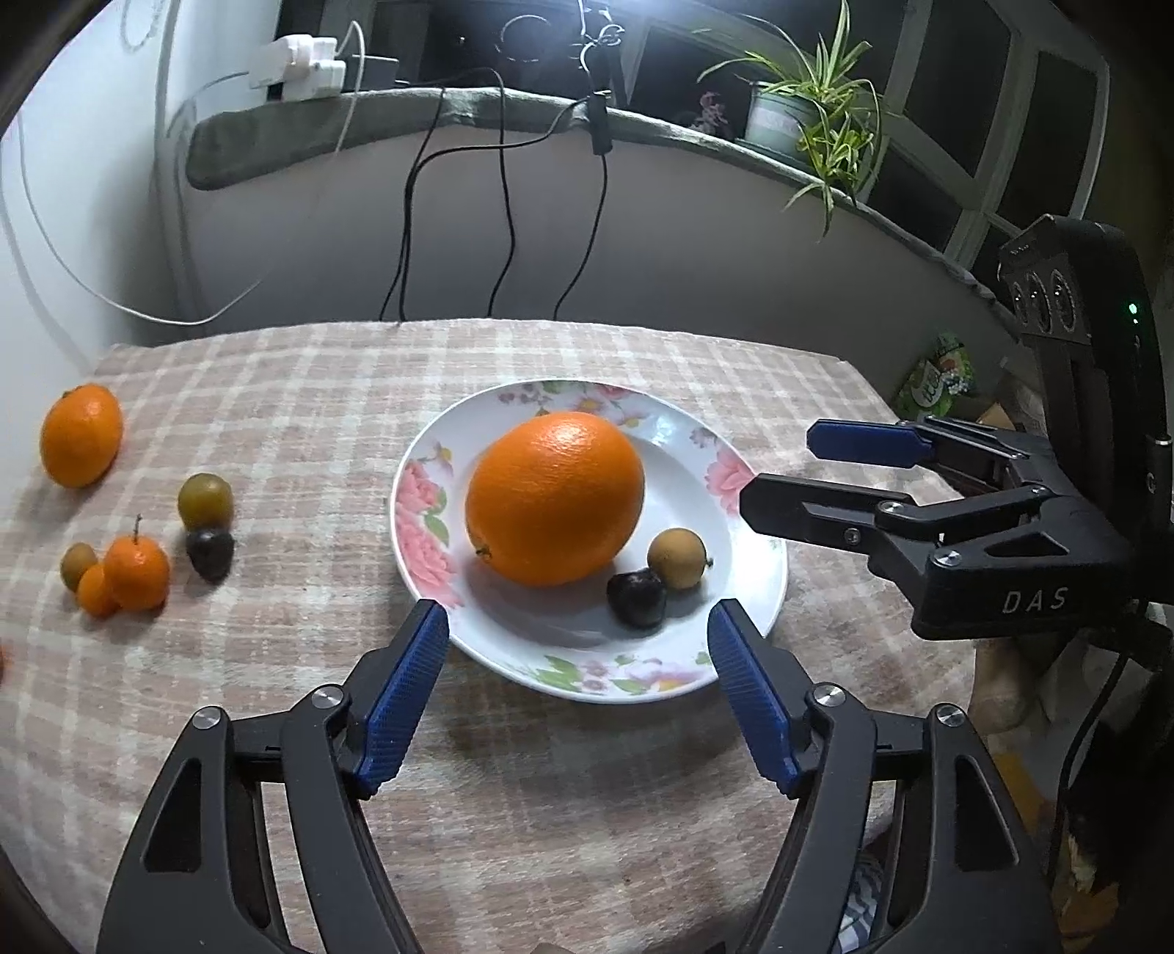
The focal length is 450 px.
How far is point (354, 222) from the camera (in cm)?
36.4
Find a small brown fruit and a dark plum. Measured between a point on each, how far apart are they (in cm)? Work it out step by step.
Small brown fruit: pixel (677, 558), depth ~ 18.6 cm
Dark plum: pixel (637, 599), depth ~ 17.7 cm
Offset across the image ~ 2.3 cm
Depth offset = 18.6 - 17.7 = 0.9 cm
Distance = sqrt(offset across the image**2 + depth offset**2) = sqrt(2.3**2 + 0.9**2) = 2.5 cm
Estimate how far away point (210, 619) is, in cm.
14.4
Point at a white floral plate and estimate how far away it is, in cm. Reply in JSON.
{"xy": [423, 514], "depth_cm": 18.0}
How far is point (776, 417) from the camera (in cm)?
33.8
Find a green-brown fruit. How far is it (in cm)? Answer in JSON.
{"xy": [206, 501], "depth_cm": 16.1}
